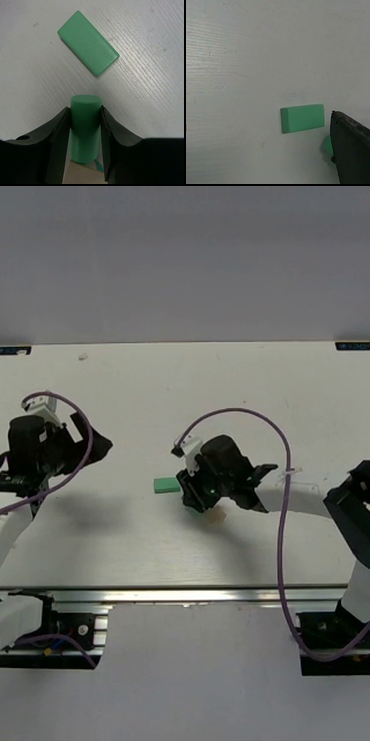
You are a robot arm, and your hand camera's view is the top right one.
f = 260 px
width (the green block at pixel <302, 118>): 0.03 meters
